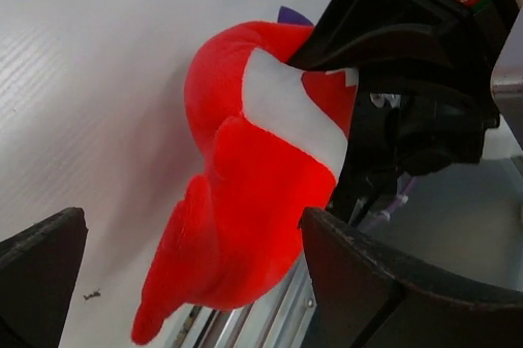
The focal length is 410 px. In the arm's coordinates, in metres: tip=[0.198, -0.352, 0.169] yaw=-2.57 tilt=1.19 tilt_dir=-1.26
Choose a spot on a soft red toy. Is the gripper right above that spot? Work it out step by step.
Soft red toy: at (269, 121)
Where the gripper would land: (73, 235)
Gap right in the image ≈ 0.055 m
Gap up in the image ≈ 0.051 m
Image right, in the arm's axes = (cos(yaw), sin(yaw)) = (cos(-2.57), sin(-2.57)) = (-0.841, -0.541)
Image up, in the arm's axes = (-sin(yaw), cos(yaw)) = (0.541, -0.841)
Move = gap right × image right + gap up × image up = 0.055 × (-0.841, -0.541) + 0.051 × (0.541, -0.841) = (-0.019, -0.073) m
Target = tip + move = (0.198, -0.352) + (-0.019, -0.073) = (0.179, -0.425) m
Distance to move = √((-0.019)² + (-0.073)²) = 0.075 m
Lined up (within 0.02 m)? 0.075 ≥ 0.02, so no
